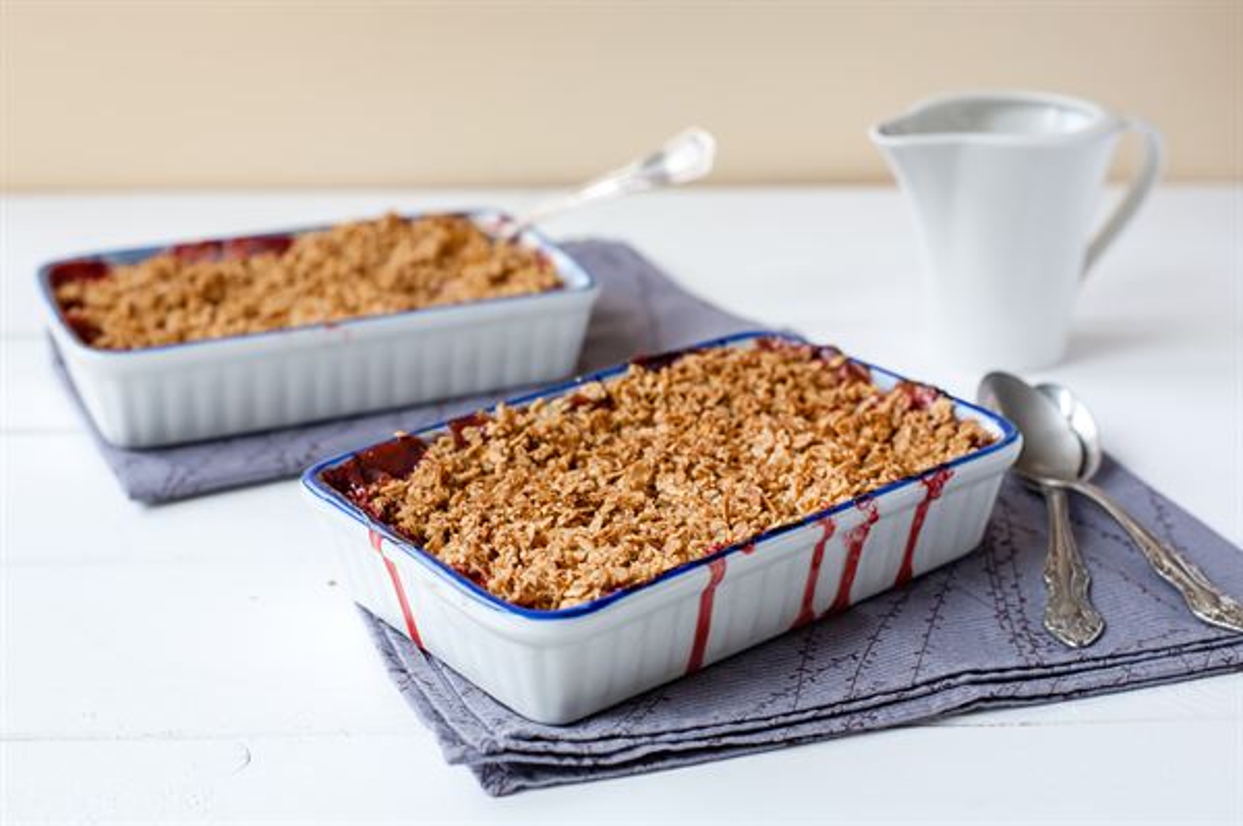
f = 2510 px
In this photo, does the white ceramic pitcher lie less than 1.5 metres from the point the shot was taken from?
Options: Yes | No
Yes

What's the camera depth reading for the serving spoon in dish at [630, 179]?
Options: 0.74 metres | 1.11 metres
1.11 metres

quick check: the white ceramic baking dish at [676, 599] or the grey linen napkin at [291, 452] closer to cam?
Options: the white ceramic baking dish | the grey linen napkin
the white ceramic baking dish

